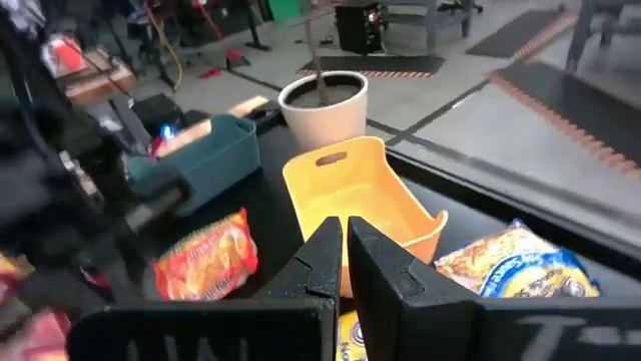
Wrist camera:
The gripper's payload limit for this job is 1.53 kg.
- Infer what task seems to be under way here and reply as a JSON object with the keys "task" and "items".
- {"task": "sorting or picking up packets", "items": ["packets", "bins"]}
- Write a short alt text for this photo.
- Gripper above a black table with bins and packets
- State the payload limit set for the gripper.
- The gripper's payload limit is 1.53 kg.
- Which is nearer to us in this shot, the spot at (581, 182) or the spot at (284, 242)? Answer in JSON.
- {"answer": "spot at (284, 242)"}
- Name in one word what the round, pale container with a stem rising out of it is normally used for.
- Planting
